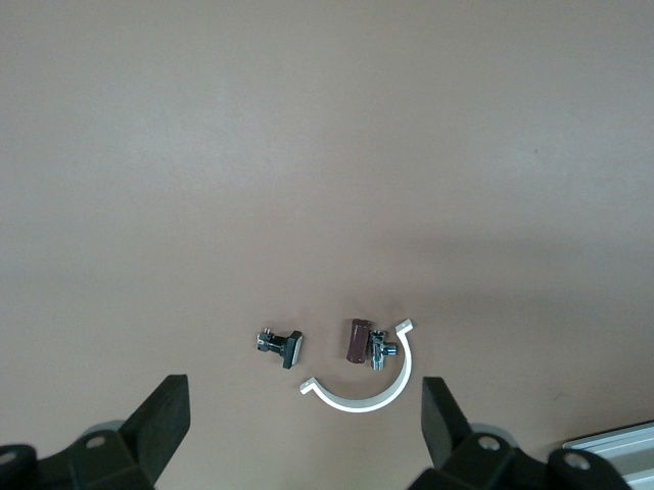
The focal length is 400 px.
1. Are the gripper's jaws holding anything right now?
No, they're empty.
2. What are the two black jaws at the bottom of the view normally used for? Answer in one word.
Gripping
3. Are the camera and the spot at <632, 173> less than 27 cm apart? (Y/N)
N
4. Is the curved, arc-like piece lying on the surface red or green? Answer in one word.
White
5. distance from camera to the white C-shaped clip near <372, 403>? Measure in centimeters. Number only.
61
